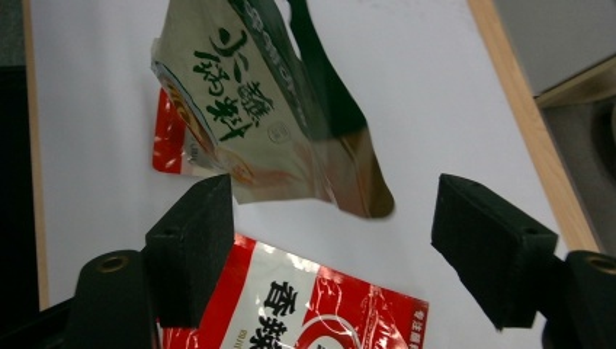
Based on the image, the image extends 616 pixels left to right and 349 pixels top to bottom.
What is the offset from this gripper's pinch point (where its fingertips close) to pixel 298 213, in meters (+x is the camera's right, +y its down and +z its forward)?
(-0.016, 0.027, 0.163)

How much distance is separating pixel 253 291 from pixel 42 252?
0.470 ft

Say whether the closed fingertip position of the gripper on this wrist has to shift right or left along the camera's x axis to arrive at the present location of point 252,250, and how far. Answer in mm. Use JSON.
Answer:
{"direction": "left", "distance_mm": 52}

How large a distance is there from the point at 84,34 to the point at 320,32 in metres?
0.218

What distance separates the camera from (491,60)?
456mm

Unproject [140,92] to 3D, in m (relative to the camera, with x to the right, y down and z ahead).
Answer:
(-0.139, -0.068, 0.261)

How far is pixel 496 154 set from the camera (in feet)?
1.228

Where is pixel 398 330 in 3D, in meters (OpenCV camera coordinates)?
(0.076, 0.130, 0.261)

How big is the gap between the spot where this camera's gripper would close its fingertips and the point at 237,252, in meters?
0.152

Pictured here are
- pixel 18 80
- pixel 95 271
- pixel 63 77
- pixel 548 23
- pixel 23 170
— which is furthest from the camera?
pixel 548 23

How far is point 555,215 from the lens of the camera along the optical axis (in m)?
0.403

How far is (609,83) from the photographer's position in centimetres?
128.5

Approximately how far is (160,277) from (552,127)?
1775 millimetres

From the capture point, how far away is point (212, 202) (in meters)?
0.080

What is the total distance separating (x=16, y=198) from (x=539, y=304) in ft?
1.279

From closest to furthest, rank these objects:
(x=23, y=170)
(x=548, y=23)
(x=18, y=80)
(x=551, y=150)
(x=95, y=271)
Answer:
(x=95, y=271), (x=23, y=170), (x=18, y=80), (x=551, y=150), (x=548, y=23)

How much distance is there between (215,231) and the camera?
0.082 m

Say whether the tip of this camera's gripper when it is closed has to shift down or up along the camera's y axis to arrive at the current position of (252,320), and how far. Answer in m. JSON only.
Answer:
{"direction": "down", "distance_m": 0.100}

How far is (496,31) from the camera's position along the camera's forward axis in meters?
0.480

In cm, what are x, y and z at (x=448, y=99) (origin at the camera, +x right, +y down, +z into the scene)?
(16.8, -8.9, 37.5)

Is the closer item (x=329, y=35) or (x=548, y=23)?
(x=329, y=35)

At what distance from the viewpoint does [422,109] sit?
0.358 metres

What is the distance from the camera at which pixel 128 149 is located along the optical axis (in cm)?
24.5

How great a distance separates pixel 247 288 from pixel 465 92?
34.2cm

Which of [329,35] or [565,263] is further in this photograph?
[329,35]

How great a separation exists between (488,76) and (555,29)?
3.737 ft

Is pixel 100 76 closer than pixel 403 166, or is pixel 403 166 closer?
pixel 100 76
